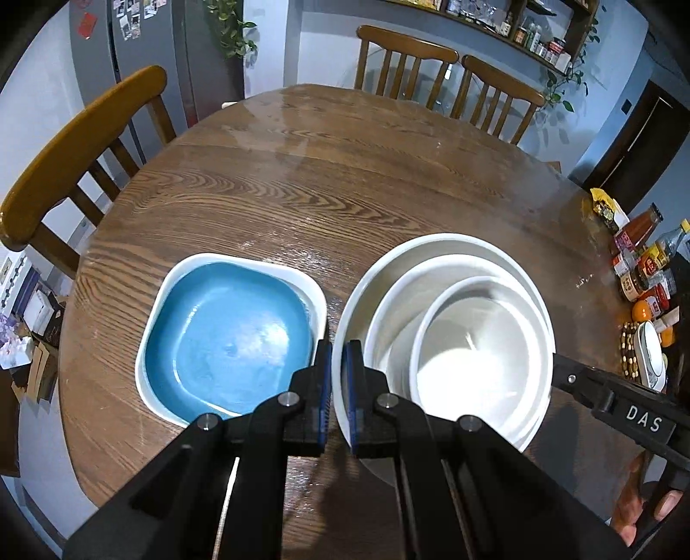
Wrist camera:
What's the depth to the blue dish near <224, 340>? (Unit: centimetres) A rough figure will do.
17 centimetres.
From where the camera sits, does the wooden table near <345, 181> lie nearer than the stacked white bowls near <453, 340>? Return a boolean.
False
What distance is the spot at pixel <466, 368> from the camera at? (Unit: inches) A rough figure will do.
5 inches.
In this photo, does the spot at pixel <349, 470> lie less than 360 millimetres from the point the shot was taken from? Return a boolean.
True
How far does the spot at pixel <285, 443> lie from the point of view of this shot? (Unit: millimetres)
63 millimetres.
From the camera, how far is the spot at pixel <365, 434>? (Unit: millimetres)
67 millimetres.
